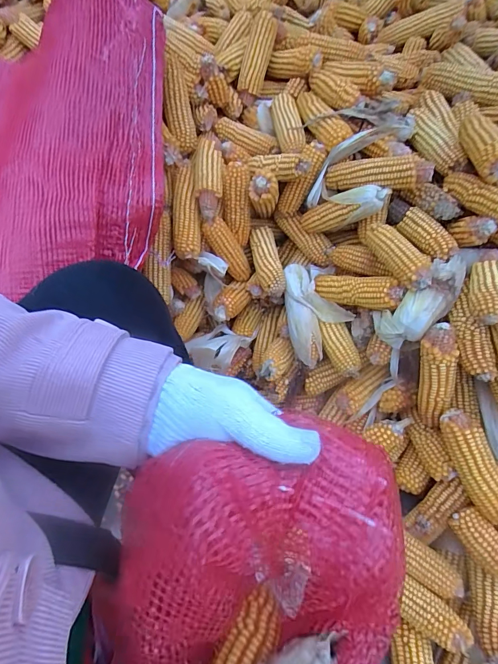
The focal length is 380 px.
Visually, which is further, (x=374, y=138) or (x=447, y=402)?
(x=374, y=138)

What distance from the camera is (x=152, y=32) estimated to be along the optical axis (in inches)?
19.42

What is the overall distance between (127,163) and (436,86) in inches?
20.90

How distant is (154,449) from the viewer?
0.249 meters

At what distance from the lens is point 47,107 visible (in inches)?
19.63

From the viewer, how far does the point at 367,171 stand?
56.3cm

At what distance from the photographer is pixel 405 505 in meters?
0.592

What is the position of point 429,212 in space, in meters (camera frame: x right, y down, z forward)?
(0.266, -0.175, 0.559)

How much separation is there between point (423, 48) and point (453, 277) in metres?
0.538

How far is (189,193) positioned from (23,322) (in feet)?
1.345

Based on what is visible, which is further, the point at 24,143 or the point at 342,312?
the point at 342,312

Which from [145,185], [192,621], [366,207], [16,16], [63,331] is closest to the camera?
[192,621]

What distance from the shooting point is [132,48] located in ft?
1.640

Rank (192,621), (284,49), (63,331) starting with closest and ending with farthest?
1. (192,621)
2. (63,331)
3. (284,49)

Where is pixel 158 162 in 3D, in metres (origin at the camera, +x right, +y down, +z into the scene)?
(-0.121, -0.228, 0.509)

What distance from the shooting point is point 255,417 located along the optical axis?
222 millimetres

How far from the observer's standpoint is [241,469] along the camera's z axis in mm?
211

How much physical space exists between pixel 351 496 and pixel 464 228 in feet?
1.547

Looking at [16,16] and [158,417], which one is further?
[16,16]

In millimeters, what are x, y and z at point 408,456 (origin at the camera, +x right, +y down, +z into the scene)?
(246, 192, 585)

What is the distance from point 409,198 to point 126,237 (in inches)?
16.77

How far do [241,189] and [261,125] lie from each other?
0.138 m

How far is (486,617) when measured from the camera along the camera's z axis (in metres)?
0.473
